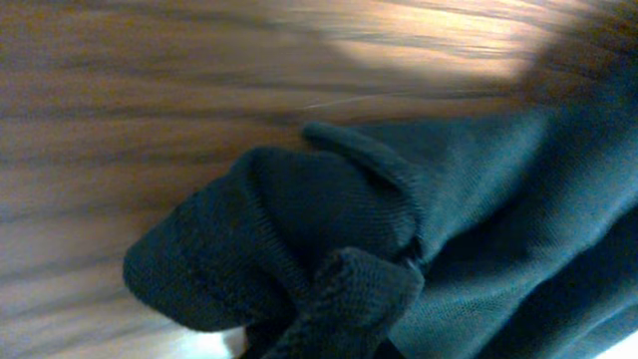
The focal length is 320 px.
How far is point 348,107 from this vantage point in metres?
0.08

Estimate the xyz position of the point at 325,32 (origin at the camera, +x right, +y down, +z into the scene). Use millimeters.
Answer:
(1, -34, 75)

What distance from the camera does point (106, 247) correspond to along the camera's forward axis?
0.233ft

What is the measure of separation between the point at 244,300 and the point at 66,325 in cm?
4.3

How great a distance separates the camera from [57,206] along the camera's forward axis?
0.211 feet

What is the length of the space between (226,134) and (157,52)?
21 millimetres

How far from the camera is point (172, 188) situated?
72 mm

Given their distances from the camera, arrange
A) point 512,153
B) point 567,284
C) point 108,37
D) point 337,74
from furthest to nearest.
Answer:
point 567,284 > point 512,153 > point 337,74 > point 108,37

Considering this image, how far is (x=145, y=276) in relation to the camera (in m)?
0.07

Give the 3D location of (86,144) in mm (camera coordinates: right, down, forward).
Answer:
(-46, -7, 63)

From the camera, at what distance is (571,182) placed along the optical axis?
110 mm

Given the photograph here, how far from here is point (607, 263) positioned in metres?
0.13

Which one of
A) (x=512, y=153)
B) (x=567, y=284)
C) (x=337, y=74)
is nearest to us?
(x=337, y=74)

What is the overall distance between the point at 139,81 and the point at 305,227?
0.04m

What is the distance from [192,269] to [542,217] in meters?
0.11

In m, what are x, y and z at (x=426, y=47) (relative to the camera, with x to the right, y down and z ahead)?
(0.029, -0.036, 0.088)

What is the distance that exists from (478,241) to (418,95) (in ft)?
0.17

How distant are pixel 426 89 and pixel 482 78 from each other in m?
0.02

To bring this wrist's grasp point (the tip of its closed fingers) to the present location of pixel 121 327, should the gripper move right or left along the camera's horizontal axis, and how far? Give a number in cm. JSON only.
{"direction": "left", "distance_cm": 4.8}

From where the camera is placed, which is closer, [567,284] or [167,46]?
[167,46]

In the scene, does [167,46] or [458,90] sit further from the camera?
[458,90]

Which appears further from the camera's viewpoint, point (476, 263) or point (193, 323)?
point (476, 263)

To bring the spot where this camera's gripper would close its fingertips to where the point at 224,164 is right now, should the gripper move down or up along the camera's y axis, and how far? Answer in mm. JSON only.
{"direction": "up", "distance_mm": 37}

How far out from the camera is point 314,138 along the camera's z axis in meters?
0.08

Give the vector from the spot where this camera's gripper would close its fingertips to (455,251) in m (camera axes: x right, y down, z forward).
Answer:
(0.043, -0.011, 0.007)

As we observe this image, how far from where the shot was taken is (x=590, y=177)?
4.39 inches

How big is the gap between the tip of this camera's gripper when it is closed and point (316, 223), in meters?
0.03
